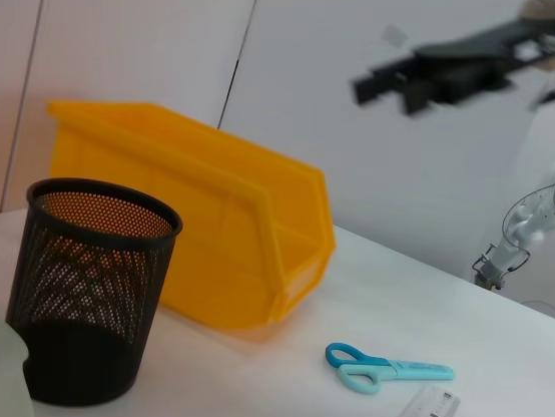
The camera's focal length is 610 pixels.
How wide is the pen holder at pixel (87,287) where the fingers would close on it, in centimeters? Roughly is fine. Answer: 7
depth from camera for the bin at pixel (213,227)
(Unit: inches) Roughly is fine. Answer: 17
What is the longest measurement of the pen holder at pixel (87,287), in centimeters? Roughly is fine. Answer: 13
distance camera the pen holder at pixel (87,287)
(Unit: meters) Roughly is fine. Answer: 0.31
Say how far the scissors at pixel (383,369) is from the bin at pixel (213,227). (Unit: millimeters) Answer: 170
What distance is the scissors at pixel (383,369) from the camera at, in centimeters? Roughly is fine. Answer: 47
